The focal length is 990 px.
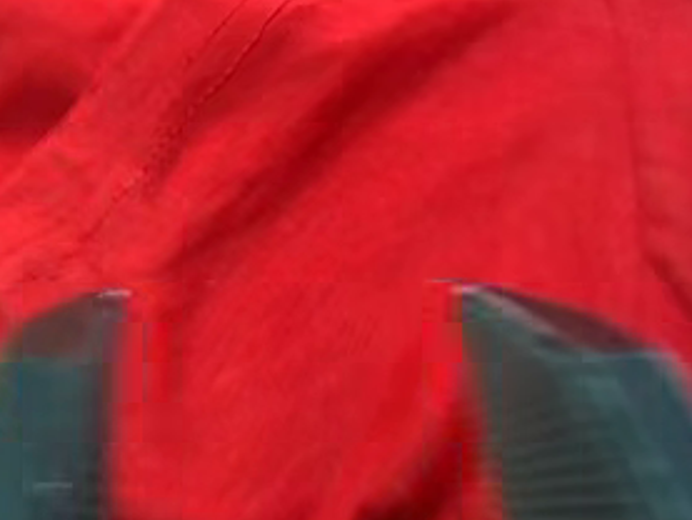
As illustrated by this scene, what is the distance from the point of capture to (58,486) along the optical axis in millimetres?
64

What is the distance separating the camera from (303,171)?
0.15 meters

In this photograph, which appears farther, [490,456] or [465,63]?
[465,63]

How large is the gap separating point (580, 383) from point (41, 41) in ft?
0.42

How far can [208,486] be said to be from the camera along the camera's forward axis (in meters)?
0.13

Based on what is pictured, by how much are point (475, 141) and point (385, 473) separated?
0.06m

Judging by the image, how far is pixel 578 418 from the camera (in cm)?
7.7

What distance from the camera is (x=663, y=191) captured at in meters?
0.14

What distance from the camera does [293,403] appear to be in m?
0.14

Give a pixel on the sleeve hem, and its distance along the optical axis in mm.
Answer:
(131, 146), 156 mm

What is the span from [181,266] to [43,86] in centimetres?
4.9

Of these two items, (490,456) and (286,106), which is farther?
(286,106)

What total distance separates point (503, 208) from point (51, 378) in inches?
3.50

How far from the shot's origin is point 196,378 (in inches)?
5.50

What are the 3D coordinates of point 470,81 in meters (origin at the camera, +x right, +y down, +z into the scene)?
(0.019, -0.028, 0.160)

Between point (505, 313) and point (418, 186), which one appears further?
point (418, 186)

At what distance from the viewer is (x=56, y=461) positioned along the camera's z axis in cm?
6.5

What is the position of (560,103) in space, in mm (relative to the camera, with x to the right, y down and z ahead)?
(32, -24, 155)
